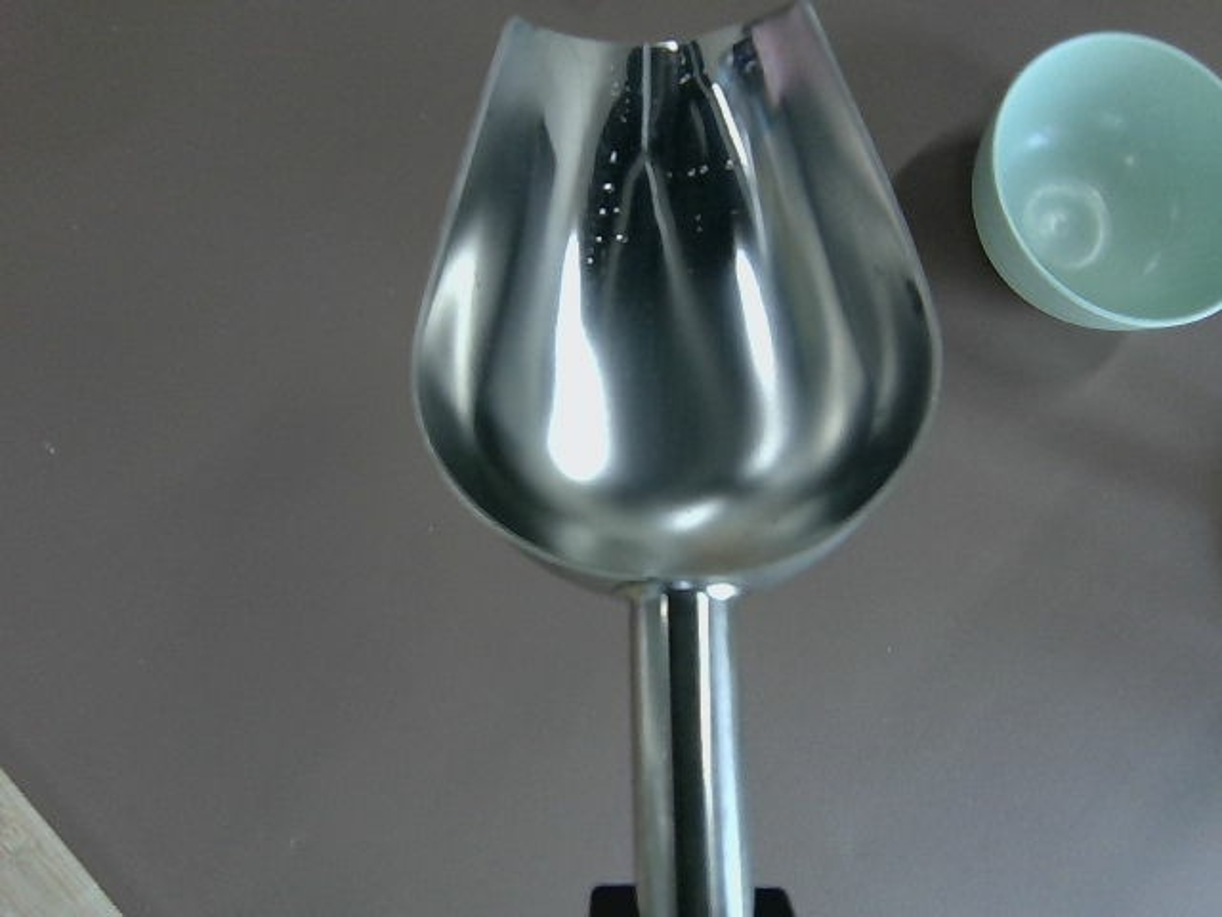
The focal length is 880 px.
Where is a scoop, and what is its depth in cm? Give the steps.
Position in the image: (676, 339)
Edges: (449, 479), (910, 451)
Apparent size = sqrt((910 - 449)^2 + (479 - 451)^2) = 462 px
Real size ≈ 7.3 cm
Depth = focal length * real size / apparent size = 880 * 7.3 / 462 = 13.9 cm
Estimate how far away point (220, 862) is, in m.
0.347
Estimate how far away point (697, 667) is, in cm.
10.9
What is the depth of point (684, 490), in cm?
13.6
